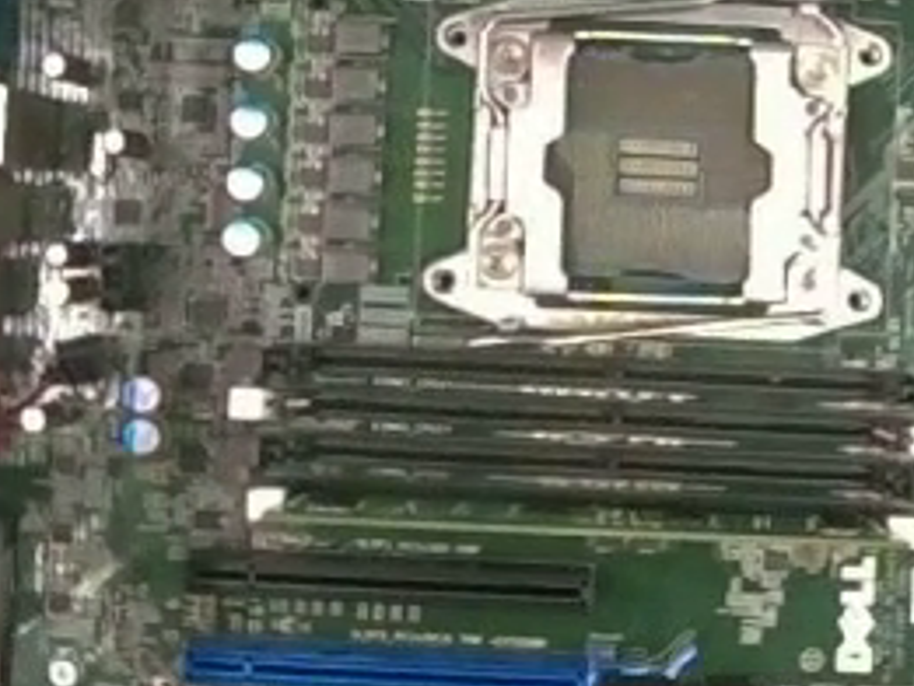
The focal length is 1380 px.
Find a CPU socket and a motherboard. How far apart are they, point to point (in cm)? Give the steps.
CPU socket: pixel (656, 138), depth ~ 31.4 cm
Motherboard: pixel (516, 208), depth ~ 31.1 cm
Offset across the image ~ 3.5 cm
Depth offset = 31.4 - 31.1 = 0.3 cm
Distance = sqrt(offset across the image**2 + depth offset**2) = sqrt(3.5**2 + 0.3**2) = 3.5 cm
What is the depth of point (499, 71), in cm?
31.3
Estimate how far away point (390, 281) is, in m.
0.316
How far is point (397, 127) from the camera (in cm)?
31.7
